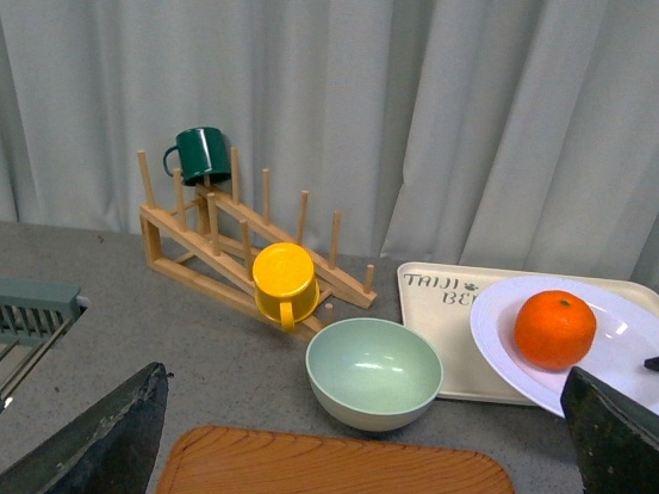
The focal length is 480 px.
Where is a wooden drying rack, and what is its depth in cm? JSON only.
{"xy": [217, 255], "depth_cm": 60.5}
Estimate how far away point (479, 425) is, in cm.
48.7
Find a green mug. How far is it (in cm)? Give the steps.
Location: (201, 148)
Edges: (191, 128), (198, 180)
Apparent size = sqrt((198 - 191)^2 + (180 - 128)^2) = 52 px
True size: about 7.3 cm
Distance = focal length * true size / apparent size = 480 * 7.3 / 52 = 67.4 cm
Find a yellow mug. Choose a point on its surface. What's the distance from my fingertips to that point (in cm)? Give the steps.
Where the fingertips would meet: pixel (364, 380), depth: about 10.2 cm
Yellow mug: pixel (284, 267), depth: about 51.5 cm
Forward = object depth - fingertip depth = 51.5 - 10.2 = 41.3 cm
Right of the fingertips: about -4.5 cm
Down from the fingertips: about -4.6 cm
Distance = sqrt(forward^2 + right^2 + down^2) = sqrt(41.3^2 + (-4.5)^2 + (-4.6)^2) = 41.8 cm
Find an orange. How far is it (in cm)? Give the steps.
Location: (553, 333)
Edges: (536, 365), (571, 295)
Apparent size = sqrt((571 - 536)^2 + (365 - 295)^2) = 78 px
True size: about 8.3 cm
Distance = focal length * true size / apparent size = 480 * 8.3 / 78 = 51.1 cm
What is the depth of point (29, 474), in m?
0.067
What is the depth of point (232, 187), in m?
0.698
